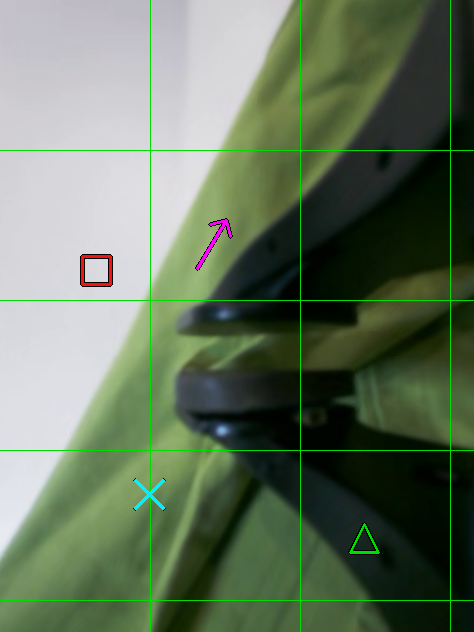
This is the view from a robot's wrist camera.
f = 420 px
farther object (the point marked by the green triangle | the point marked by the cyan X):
The point marked by the cyan X.
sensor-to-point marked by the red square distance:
18.6 centimeters.
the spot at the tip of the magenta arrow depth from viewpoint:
16.0 centimeters.
